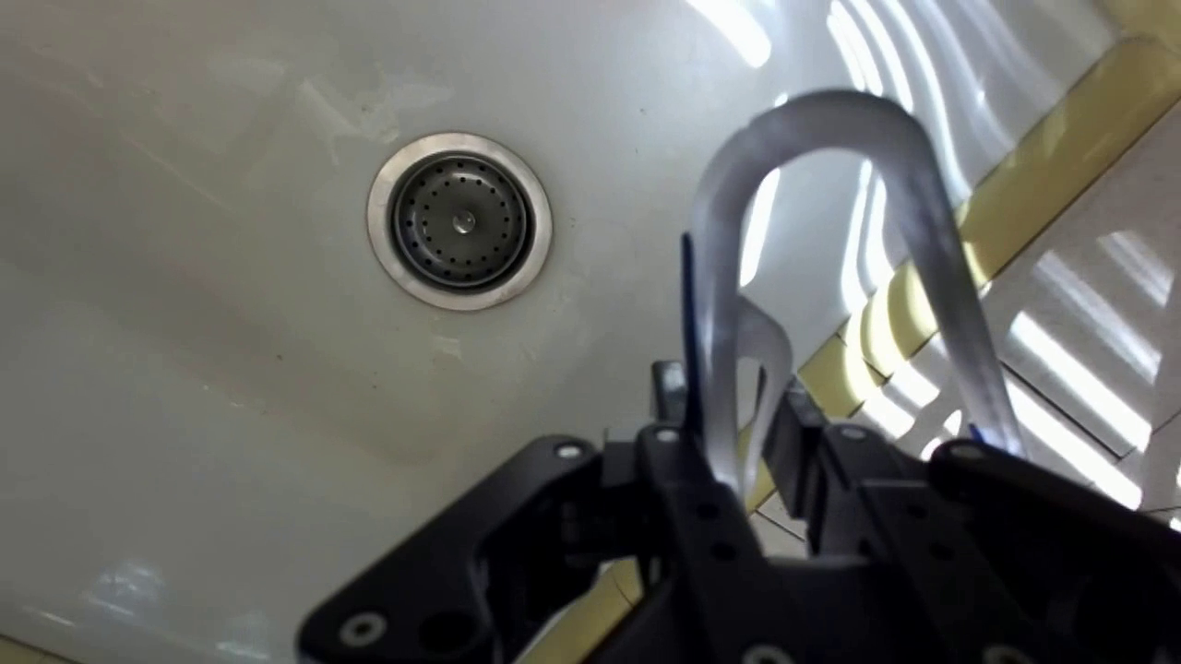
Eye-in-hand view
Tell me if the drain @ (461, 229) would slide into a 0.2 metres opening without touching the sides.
Yep
